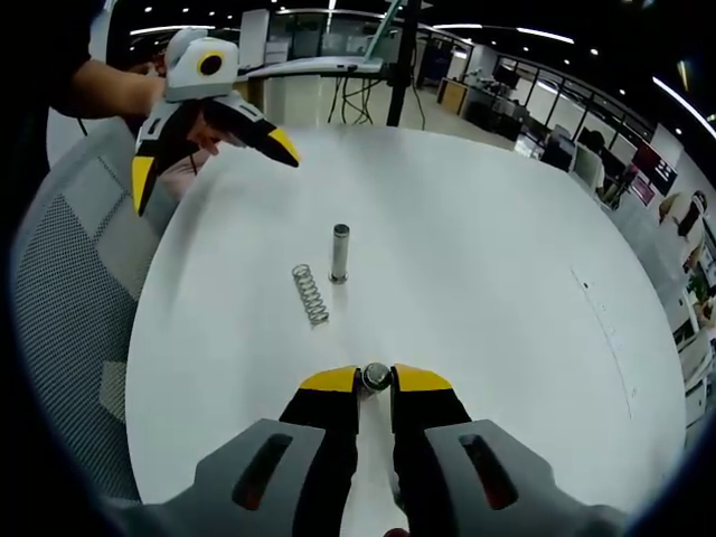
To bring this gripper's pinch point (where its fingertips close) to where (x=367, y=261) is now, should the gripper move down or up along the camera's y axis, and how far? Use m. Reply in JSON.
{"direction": "up", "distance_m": 0.065}

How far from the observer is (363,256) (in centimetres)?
23.0

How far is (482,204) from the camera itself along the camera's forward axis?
33.8 centimetres

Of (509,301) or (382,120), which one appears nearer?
(509,301)

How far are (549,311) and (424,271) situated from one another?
17.0 centimetres

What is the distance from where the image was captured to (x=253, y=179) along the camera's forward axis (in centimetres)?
29.7

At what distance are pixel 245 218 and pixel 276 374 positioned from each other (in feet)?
0.586

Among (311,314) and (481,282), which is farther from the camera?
(481,282)

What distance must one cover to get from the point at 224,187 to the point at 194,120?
11.6 cm

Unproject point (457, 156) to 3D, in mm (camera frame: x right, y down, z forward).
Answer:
(197, -240, 457)

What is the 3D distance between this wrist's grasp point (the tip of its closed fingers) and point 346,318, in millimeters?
67

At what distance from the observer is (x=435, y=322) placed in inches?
7.62

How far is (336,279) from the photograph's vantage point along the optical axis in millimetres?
205

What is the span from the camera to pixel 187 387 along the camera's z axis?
0.122 m

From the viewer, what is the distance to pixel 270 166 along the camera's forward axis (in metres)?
0.324

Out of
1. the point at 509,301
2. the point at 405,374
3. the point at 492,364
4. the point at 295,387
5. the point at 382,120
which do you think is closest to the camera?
the point at 405,374

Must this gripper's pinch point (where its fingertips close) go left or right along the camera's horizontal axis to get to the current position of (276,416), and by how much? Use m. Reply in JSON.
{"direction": "left", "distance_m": 0.065}

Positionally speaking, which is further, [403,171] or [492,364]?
[403,171]

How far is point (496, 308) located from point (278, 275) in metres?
0.213

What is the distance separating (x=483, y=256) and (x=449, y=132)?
11.640 feet

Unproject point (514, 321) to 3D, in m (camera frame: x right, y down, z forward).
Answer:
(0.150, 0.058, 0.204)

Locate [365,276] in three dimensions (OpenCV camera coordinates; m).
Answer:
(-0.002, 0.011, 0.215)

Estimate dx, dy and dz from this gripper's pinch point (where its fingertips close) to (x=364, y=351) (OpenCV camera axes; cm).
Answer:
(-0.6, 0.3, 4.4)

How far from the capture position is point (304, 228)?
0.803 ft

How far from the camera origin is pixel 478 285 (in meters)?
0.227

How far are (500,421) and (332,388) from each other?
155mm

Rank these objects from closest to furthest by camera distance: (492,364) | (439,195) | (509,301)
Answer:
1. (492,364)
2. (509,301)
3. (439,195)
